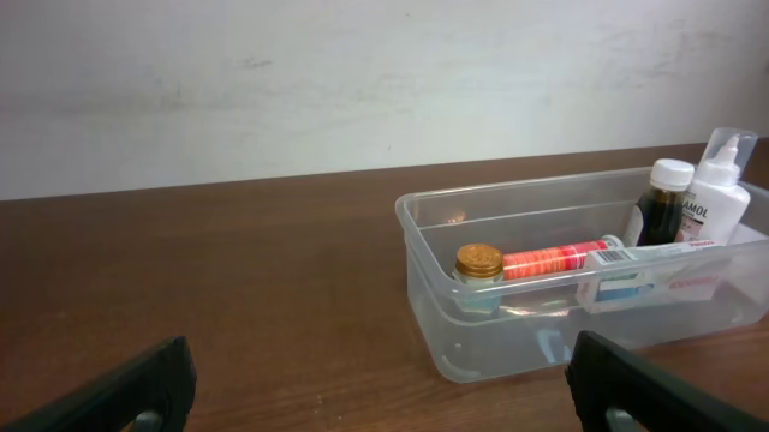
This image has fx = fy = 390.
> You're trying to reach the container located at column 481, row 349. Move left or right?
right
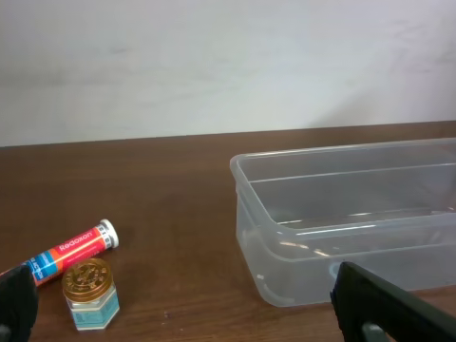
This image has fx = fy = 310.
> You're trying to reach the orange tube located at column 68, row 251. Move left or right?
left
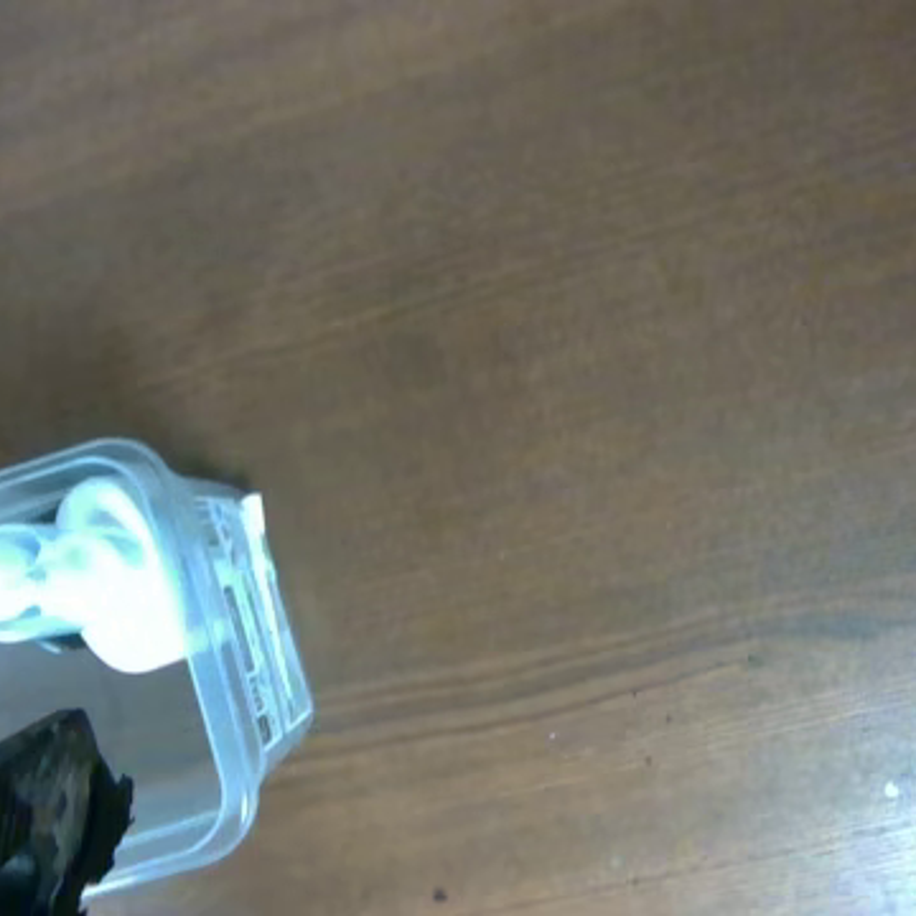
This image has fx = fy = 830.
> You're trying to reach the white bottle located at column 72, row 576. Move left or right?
left
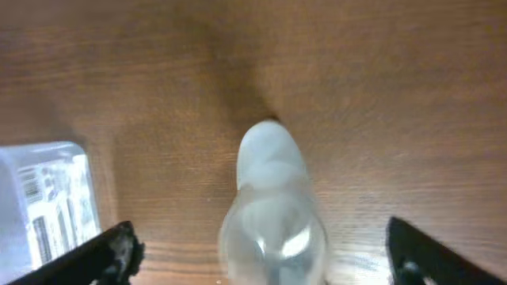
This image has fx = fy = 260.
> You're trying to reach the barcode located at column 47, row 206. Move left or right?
left
